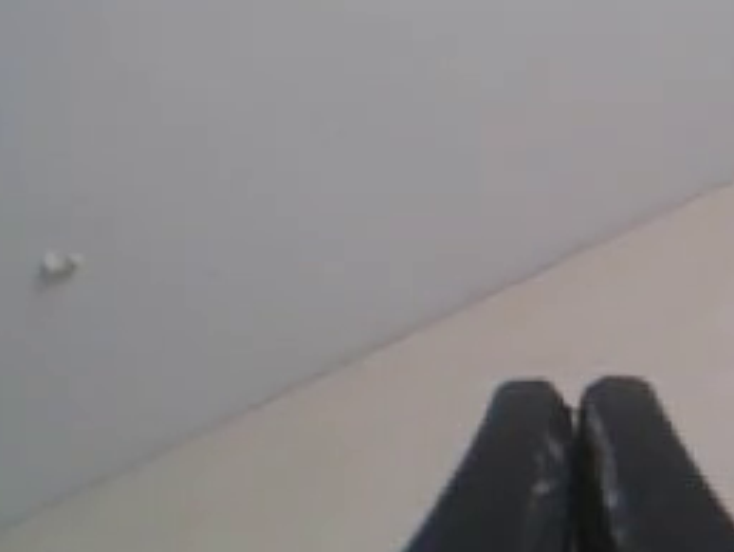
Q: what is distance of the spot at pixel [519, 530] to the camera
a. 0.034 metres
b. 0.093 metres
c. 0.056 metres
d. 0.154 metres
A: b
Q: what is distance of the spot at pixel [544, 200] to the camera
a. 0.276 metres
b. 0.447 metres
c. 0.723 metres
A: c
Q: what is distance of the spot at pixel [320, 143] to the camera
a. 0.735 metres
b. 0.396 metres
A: a
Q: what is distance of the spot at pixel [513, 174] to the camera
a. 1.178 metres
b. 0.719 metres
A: b
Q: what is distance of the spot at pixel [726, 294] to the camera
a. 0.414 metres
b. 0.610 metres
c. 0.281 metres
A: b
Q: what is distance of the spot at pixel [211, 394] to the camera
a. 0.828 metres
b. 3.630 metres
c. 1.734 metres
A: a
